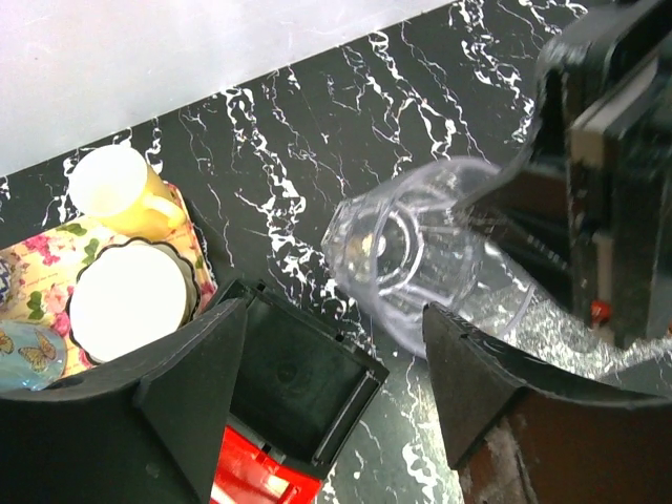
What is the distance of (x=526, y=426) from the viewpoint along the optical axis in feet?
0.227

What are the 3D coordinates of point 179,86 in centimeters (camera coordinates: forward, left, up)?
(53.0, 20.7, 22.0)

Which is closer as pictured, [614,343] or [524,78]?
[614,343]

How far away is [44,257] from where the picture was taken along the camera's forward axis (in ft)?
1.638

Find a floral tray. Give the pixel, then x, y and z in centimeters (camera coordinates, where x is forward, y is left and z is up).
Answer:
[26,263], at (49.8, 38.3, -0.9)

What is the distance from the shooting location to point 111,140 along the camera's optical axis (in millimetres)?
550

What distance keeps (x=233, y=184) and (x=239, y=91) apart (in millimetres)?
142

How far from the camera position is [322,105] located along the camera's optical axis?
54.4 cm

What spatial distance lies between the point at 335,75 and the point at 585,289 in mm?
507

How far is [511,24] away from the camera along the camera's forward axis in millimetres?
564

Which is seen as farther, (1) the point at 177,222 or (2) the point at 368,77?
(2) the point at 368,77

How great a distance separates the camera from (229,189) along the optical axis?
515 mm

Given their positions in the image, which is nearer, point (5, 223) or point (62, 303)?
point (62, 303)

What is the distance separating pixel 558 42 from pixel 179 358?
0.378ft

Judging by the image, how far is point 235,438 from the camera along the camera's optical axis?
349 mm

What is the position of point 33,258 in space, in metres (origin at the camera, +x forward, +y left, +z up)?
(0.500, 0.376, -0.004)

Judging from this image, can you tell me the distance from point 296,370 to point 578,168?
38.3cm

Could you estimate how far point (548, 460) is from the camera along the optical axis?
0.063 m
